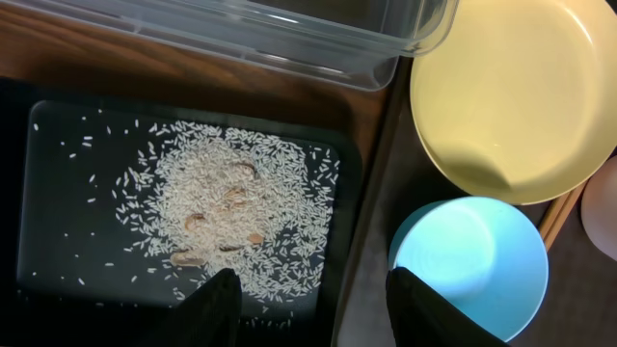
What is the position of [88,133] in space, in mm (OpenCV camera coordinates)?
(-177, -32, 246)

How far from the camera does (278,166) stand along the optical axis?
0.26 metres

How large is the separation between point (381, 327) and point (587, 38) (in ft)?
0.99

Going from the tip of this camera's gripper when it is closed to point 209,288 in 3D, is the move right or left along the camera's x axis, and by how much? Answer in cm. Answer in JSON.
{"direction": "left", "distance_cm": 2.3}

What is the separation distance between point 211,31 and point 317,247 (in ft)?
0.63

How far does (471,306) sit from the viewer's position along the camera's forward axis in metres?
0.27

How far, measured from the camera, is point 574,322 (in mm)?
288

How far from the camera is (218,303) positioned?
0.238ft

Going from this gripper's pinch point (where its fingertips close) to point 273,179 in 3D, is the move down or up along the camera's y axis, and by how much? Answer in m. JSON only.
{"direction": "up", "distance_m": 0.029}

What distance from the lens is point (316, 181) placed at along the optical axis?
0.26 m

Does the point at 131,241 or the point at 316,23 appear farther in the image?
the point at 131,241

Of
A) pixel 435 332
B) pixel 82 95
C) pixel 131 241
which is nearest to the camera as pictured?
pixel 435 332

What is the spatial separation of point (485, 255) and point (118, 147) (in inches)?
12.70

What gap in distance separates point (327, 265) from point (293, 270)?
29 mm

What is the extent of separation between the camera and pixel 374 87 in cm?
25.6

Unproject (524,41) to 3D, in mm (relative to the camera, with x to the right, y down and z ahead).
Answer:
(180, -111, 261)

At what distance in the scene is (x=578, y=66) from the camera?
0.27 m

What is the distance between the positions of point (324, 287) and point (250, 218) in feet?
0.29

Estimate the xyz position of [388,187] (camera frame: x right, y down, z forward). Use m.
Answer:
(0.066, 0.011, 0.265)

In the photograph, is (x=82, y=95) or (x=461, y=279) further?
(x=461, y=279)

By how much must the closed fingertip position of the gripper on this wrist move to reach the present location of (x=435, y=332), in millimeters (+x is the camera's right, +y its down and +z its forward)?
(25, -3, -35)

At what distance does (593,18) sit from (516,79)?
0.07m

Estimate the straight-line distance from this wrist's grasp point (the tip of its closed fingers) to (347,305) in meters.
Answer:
0.20

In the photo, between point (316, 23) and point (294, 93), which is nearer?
point (316, 23)

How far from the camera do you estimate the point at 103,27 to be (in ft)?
0.79

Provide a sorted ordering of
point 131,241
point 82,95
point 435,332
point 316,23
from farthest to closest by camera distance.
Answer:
point 131,241, point 82,95, point 316,23, point 435,332

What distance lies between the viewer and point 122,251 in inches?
10.10
